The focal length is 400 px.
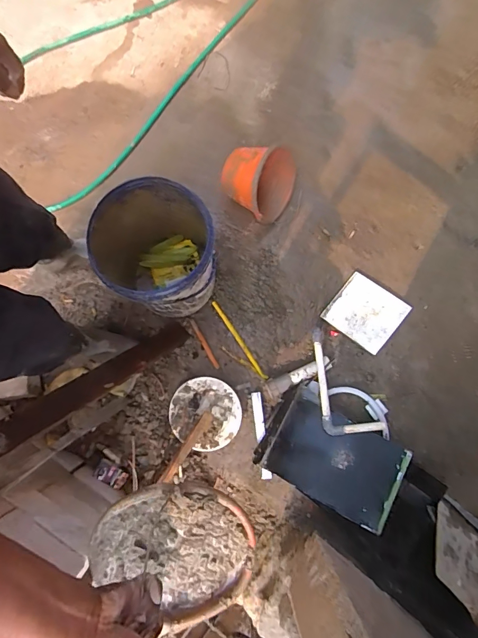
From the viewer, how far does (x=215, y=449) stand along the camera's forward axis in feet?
4.179

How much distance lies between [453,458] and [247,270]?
877 mm

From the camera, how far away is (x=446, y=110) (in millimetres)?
1540

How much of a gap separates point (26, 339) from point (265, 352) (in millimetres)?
792

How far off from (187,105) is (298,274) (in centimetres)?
75.3

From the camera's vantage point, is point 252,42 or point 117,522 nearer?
point 117,522

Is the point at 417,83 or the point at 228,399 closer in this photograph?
the point at 228,399

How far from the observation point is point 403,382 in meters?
1.282

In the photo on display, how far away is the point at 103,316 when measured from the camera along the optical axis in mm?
1340

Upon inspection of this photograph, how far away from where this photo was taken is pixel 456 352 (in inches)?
50.51

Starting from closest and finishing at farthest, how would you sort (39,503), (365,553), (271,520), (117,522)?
(117,522) < (39,503) < (365,553) < (271,520)

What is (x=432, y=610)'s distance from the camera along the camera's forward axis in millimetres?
1107

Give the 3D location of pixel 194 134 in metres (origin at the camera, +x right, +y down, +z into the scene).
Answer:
(-0.161, -0.668, 1.433)

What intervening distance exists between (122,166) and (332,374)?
1031 mm

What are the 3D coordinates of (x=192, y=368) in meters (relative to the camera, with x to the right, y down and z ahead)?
(-0.154, 0.166, 1.319)

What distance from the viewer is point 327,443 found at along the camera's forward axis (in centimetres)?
122.0

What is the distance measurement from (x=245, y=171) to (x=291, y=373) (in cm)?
66.5

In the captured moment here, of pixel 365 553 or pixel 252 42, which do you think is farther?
pixel 252 42

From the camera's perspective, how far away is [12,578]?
37.4 centimetres

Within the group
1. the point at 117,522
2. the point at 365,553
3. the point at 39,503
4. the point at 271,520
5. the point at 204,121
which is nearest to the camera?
the point at 117,522

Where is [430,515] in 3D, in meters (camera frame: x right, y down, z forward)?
(0.528, 0.543, 1.096)

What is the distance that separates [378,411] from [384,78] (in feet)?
4.141

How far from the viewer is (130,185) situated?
1017 millimetres
